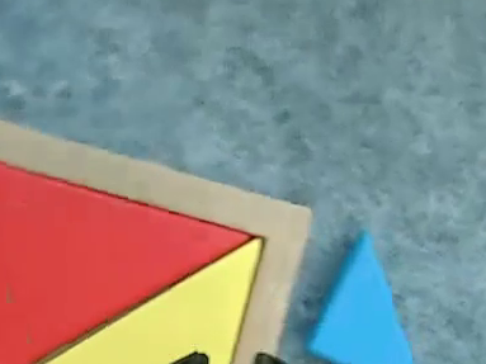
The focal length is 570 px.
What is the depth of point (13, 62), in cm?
14.9
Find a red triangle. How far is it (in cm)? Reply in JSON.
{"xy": [39, 256], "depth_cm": 13.6}
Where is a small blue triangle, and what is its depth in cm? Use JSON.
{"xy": [358, 332], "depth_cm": 14.4}
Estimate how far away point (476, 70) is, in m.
0.164
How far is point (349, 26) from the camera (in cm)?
16.2
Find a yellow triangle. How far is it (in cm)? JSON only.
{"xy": [197, 316], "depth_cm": 14.0}
